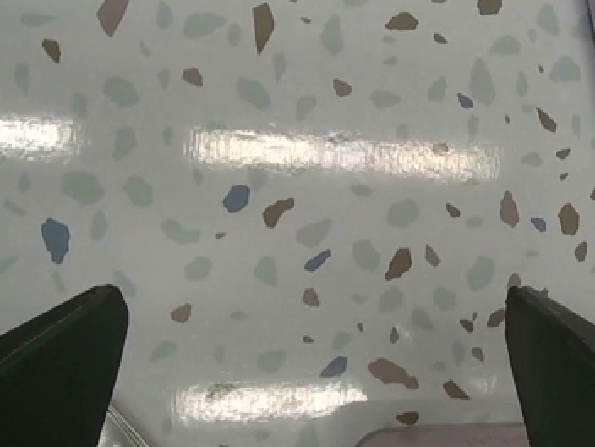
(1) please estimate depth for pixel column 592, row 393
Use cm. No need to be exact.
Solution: Estimated at 10 cm.
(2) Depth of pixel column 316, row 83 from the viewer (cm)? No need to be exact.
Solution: Depth: 35 cm.
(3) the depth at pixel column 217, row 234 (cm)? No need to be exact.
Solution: I'd estimate 34 cm.
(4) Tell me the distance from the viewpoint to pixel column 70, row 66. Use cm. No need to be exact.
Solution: 32 cm or so.
